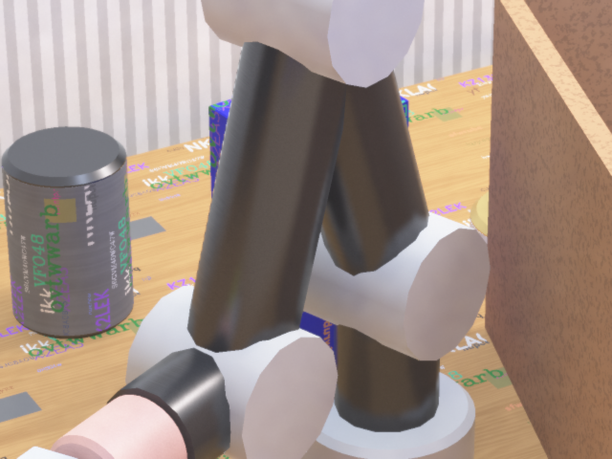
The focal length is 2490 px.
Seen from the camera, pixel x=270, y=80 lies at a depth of 1.19 m.
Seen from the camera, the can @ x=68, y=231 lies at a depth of 1.46 m.
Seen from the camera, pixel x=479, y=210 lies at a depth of 1.56 m.
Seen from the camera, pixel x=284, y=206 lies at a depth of 1.21 m.
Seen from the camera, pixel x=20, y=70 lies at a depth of 1.68 m.
